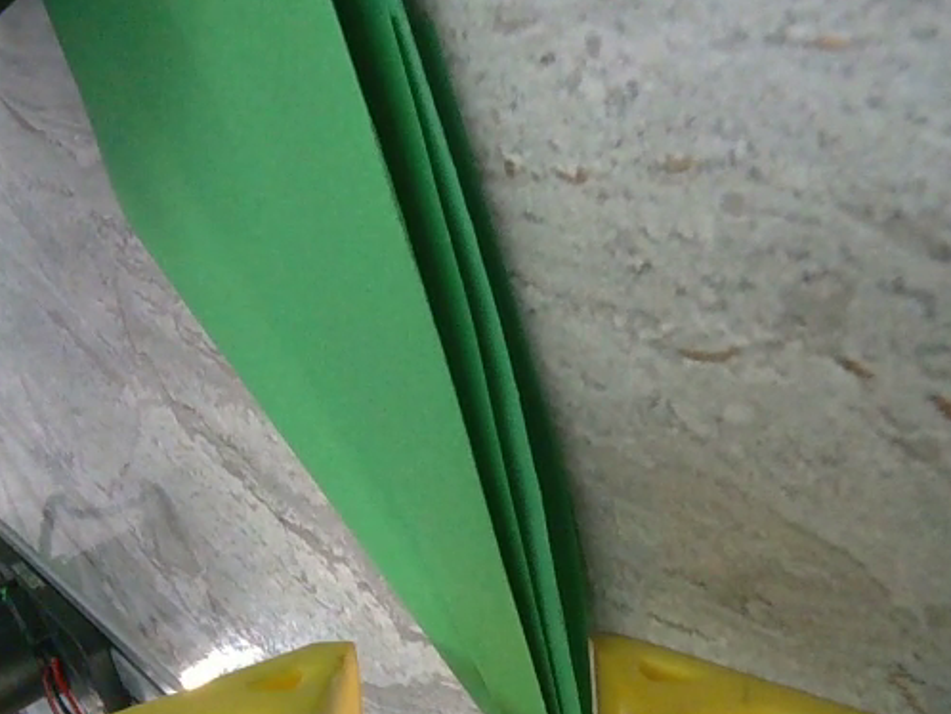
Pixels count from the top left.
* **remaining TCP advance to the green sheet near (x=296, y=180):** 3 cm.
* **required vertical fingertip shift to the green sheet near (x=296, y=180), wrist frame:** 6 cm up.
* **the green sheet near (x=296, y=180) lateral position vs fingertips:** 2 cm left.
